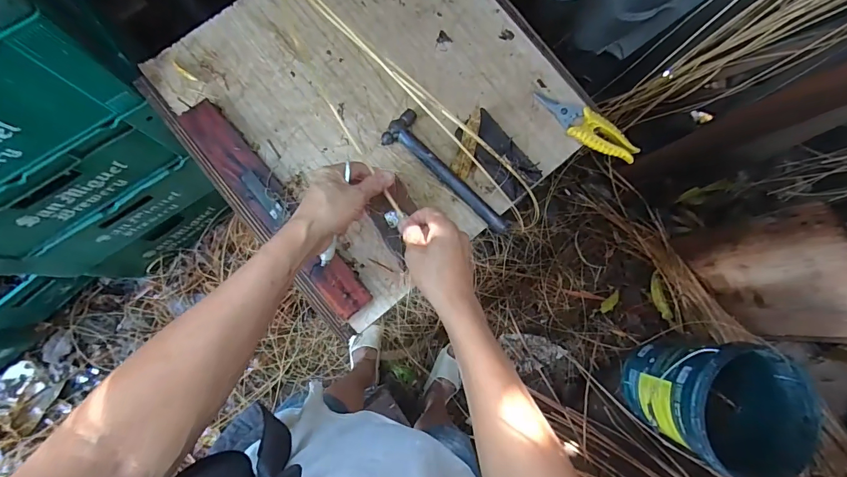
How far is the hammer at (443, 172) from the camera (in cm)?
56.0
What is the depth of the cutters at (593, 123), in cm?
58.0
